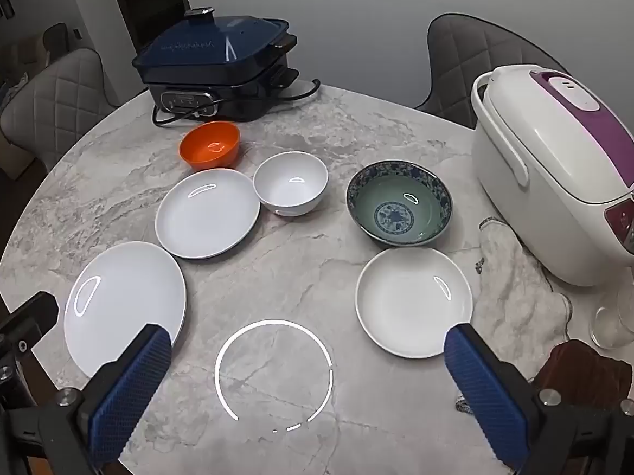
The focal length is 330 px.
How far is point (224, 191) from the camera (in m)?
0.534
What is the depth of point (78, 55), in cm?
88.4
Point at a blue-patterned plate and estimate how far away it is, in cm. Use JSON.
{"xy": [400, 204], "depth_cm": 47.7}
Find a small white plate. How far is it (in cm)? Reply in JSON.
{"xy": [412, 291], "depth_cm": 40.5}
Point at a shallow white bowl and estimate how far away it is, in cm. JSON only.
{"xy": [292, 181], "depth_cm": 52.6}
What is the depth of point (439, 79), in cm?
83.1
